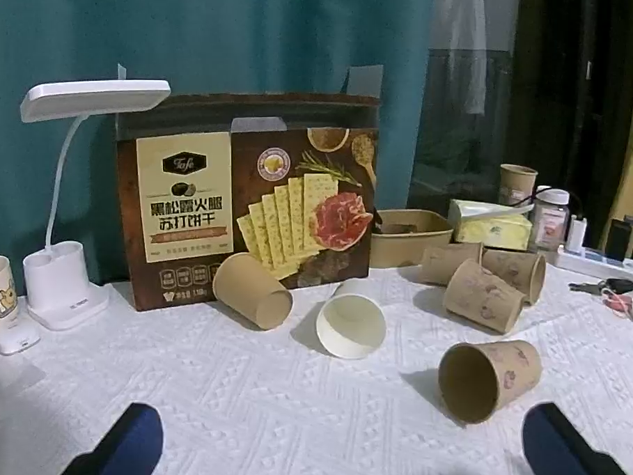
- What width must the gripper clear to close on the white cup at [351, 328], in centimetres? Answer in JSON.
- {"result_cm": 7.1}
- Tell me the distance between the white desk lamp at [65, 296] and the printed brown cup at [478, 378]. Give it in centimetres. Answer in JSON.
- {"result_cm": 48.5}
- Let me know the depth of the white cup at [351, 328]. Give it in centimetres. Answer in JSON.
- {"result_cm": 44.4}
